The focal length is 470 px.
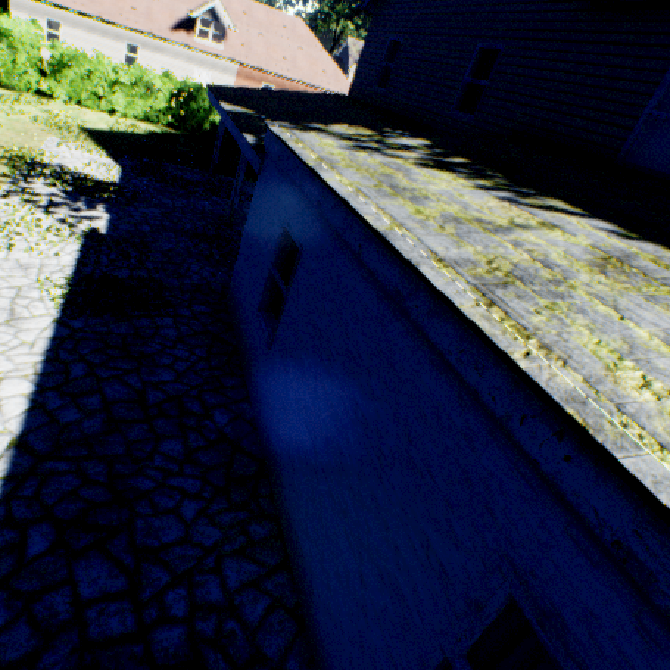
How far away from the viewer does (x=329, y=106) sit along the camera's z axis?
45.2 feet

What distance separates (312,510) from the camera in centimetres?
468

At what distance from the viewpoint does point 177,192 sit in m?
13.9

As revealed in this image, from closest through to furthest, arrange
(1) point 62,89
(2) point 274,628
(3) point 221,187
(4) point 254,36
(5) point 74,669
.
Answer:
(5) point 74,669, (2) point 274,628, (3) point 221,187, (1) point 62,89, (4) point 254,36

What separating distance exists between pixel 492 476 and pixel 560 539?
0.45 m

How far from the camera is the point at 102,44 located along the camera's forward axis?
97.1 ft

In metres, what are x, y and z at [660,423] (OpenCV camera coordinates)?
(1.37, 0.36, 2.20)

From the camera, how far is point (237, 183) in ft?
40.0

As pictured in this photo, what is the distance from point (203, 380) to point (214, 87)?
12231 millimetres

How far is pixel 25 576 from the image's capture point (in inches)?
157

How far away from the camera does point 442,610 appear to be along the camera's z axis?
2979 millimetres

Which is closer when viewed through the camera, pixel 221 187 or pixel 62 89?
pixel 221 187

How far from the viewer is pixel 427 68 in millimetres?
12600

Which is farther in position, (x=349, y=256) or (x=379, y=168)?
(x=379, y=168)

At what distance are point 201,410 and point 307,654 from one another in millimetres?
3119

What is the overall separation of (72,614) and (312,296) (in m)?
3.60

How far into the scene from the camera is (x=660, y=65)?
7189 mm

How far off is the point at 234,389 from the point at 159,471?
1896 mm

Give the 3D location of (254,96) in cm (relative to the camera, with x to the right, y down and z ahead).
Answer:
(-256, -750, 1402)

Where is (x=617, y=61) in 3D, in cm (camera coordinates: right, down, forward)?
(455, -447, 779)

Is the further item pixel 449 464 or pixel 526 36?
pixel 526 36

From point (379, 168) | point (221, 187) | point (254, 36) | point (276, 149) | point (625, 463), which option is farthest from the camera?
point (254, 36)

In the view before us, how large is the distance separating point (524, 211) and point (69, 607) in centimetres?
543
